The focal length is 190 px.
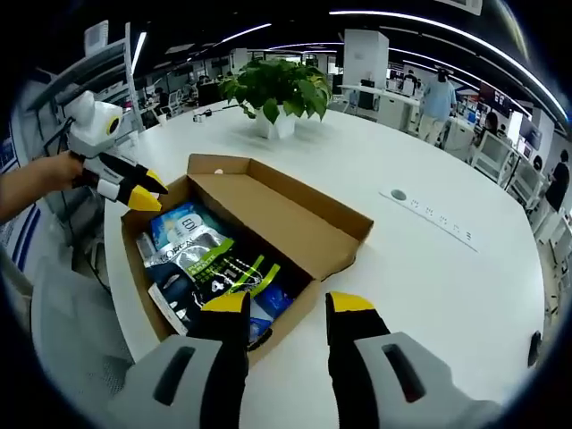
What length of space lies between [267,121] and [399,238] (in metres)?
0.524

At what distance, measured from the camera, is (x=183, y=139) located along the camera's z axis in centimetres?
72.8

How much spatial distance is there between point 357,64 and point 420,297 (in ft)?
18.857

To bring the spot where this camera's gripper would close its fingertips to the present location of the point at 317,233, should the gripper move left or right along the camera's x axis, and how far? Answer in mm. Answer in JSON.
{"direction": "right", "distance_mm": 31}

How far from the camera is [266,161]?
50.9 cm

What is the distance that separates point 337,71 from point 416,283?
601.8cm

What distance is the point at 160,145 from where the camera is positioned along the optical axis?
0.728 metres

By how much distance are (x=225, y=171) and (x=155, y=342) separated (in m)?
0.348

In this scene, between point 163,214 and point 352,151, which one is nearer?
point 163,214

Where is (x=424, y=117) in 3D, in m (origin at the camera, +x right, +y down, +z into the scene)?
(1.789, -1.221, 1.755)

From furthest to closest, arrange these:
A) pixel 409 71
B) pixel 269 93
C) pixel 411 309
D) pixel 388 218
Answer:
pixel 409 71, pixel 269 93, pixel 388 218, pixel 411 309

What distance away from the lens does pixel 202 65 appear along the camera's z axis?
4.520 metres

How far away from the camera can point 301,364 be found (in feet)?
0.546

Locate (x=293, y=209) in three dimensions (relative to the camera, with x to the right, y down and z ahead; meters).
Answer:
(0.011, -0.002, 0.317)

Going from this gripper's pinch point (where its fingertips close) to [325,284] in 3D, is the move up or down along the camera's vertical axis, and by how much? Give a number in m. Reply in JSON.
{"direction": "down", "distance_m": 0.048}

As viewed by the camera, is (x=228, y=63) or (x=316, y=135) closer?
(x=316, y=135)

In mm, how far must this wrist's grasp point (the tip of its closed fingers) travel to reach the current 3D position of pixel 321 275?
45

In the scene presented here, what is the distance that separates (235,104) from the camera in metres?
1.246

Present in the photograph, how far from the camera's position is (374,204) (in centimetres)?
36.6

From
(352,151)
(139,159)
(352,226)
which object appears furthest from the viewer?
(139,159)

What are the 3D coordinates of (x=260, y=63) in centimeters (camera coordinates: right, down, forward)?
(-7.6, -42.3, 41.4)

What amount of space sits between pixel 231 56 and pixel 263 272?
7360 millimetres

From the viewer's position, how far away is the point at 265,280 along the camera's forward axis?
185mm

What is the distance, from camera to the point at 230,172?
1.272 ft

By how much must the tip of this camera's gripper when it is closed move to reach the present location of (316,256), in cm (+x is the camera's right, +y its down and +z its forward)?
(2.1, -0.5, 7.1)

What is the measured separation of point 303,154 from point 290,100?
17.2 centimetres
